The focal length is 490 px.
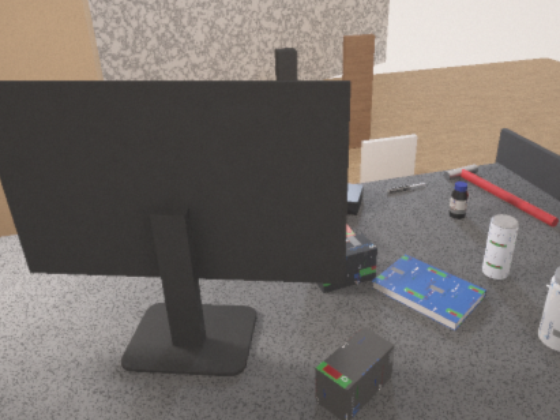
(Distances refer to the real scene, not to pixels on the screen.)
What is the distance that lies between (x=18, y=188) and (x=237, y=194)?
0.36m

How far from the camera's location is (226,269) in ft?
2.75

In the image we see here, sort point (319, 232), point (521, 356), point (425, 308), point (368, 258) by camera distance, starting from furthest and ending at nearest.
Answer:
point (368, 258)
point (425, 308)
point (521, 356)
point (319, 232)

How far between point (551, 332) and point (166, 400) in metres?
0.66

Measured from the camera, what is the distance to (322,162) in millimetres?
722

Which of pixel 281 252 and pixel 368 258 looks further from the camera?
pixel 368 258

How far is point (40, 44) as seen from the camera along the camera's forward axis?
177.5 centimetres

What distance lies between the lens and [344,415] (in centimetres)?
75.4

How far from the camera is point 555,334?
84.7 cm

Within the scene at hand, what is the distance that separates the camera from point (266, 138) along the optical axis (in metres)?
0.71

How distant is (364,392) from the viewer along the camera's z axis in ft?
2.52

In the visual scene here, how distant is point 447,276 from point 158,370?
1.952ft

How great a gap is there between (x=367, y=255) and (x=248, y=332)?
0.941 feet

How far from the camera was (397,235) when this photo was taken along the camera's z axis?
1203 millimetres

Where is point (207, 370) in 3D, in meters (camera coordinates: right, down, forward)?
(-0.121, 0.268, 0.850)

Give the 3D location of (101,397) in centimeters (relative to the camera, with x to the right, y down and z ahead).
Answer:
(-28.8, 30.1, 82.4)

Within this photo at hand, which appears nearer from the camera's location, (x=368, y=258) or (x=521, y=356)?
(x=521, y=356)
